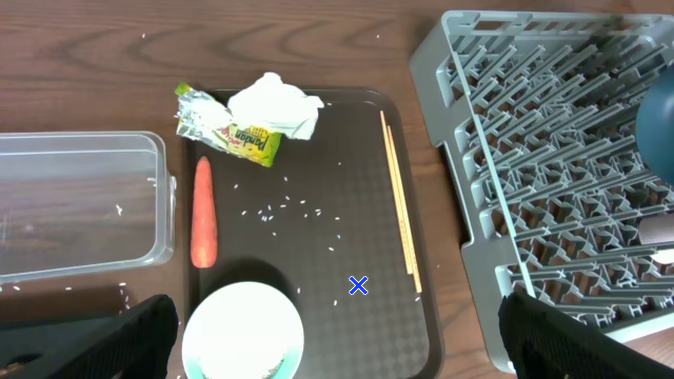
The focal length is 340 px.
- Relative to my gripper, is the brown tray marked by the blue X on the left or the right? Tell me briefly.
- right
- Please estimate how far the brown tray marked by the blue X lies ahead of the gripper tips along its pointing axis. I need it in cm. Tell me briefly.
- Looks like 26.6 cm.
